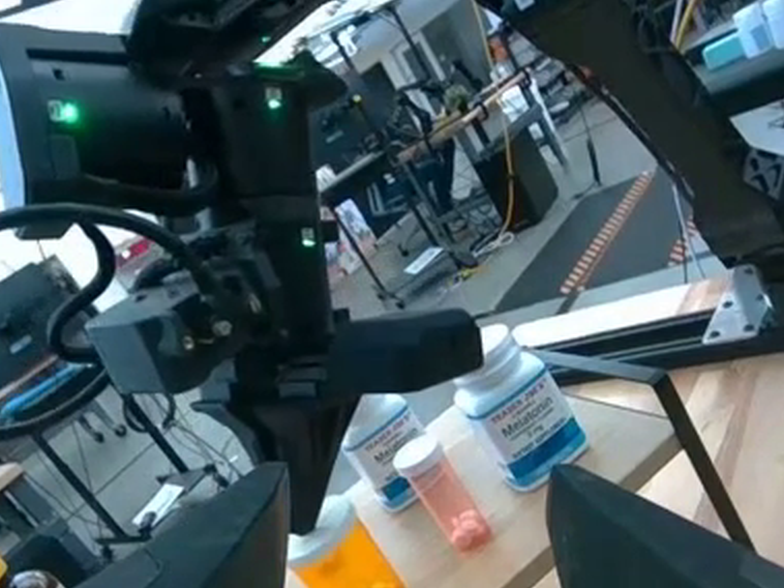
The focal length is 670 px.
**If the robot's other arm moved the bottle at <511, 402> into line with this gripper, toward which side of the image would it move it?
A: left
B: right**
A: left

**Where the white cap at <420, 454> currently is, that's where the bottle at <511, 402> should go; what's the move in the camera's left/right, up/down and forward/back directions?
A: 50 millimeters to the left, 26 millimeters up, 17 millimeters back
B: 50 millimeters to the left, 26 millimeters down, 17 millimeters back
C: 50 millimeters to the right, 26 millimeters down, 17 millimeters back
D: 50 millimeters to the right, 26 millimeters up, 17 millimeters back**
B: 50 millimeters to the left, 26 millimeters down, 17 millimeters back

